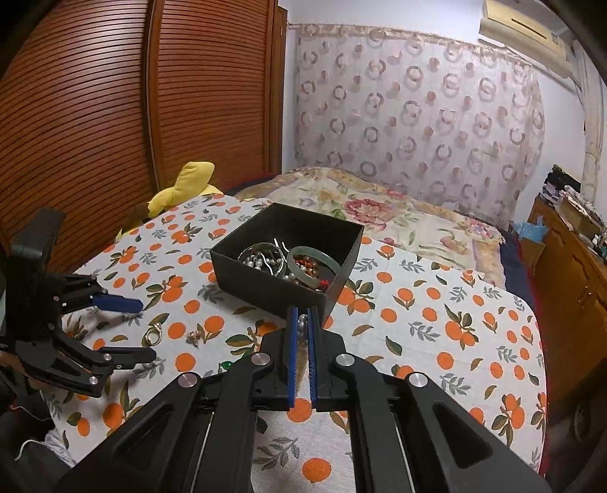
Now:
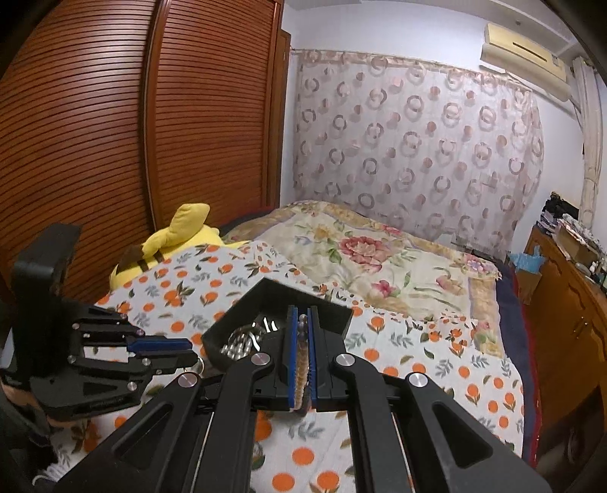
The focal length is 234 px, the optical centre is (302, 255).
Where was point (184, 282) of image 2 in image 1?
[192, 223]
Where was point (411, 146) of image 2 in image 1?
[411, 115]
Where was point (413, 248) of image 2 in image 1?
[416, 211]
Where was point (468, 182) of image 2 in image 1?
[469, 151]
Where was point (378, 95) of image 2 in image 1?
[376, 66]
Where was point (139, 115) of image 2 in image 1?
[141, 87]
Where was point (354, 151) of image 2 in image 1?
[355, 121]
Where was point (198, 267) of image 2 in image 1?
[206, 211]
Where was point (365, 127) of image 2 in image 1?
[365, 97]
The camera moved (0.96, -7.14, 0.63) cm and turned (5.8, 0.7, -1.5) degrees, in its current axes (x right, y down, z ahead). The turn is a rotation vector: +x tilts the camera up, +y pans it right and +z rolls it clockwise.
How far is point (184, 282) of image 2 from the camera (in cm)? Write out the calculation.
In image 1: (192, 223)
Lens distortion: too large to triangulate
Depth ≈ 37.7 cm
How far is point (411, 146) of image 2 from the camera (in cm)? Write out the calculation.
In image 1: (411, 115)
Lens distortion: too large to triangulate
Depth ≈ 164.1 cm
